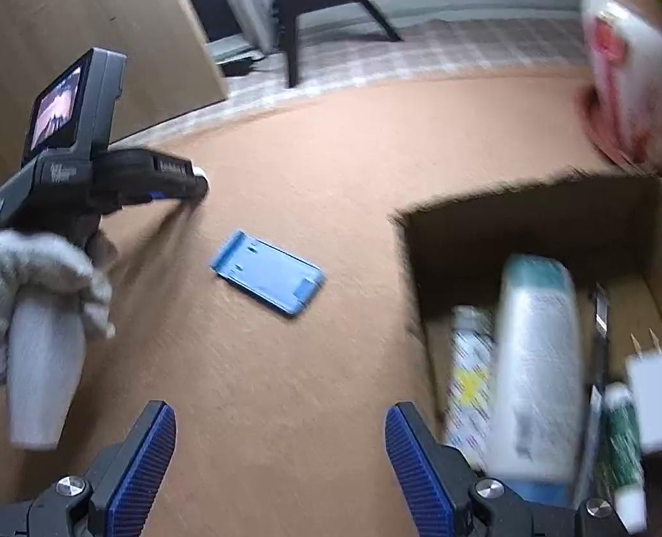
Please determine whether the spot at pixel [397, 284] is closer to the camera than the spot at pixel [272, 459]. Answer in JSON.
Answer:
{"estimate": false}
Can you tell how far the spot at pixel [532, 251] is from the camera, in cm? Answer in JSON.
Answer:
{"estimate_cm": 21.4}
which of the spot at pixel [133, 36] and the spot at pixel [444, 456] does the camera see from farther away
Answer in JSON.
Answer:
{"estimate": "spot at pixel [133, 36]"}
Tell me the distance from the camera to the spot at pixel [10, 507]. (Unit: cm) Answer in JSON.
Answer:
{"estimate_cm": 5.2}
